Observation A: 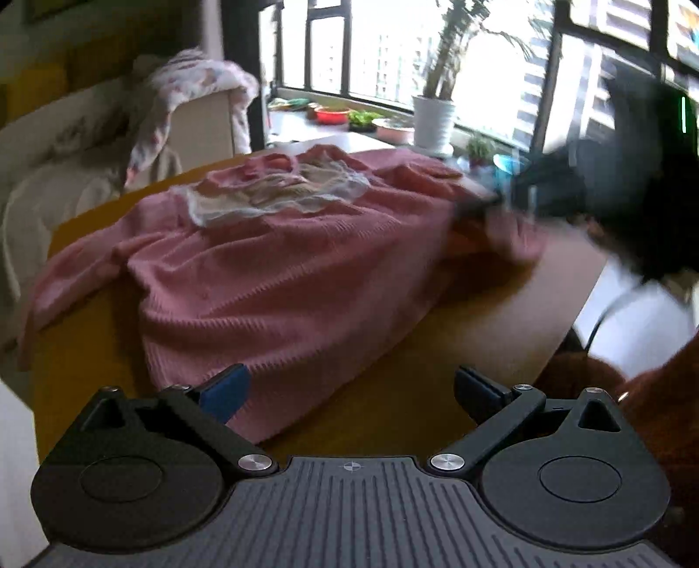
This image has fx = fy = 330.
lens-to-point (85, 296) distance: 24 cm
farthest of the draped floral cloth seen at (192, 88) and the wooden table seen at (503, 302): the draped floral cloth
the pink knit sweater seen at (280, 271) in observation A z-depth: 25 cm
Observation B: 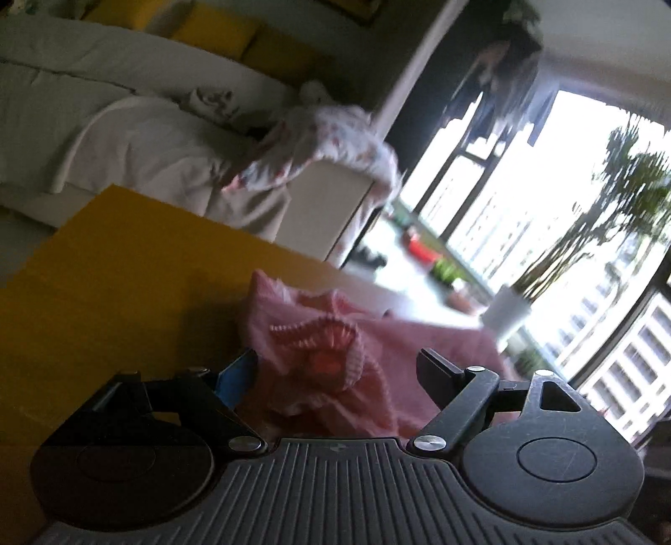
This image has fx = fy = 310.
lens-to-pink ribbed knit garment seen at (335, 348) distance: 16 cm
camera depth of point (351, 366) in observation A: 20 cm
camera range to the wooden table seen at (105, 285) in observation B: 18 cm
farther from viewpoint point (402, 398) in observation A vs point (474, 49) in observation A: point (474, 49) in observation A
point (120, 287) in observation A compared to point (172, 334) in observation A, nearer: point (172, 334) in observation A
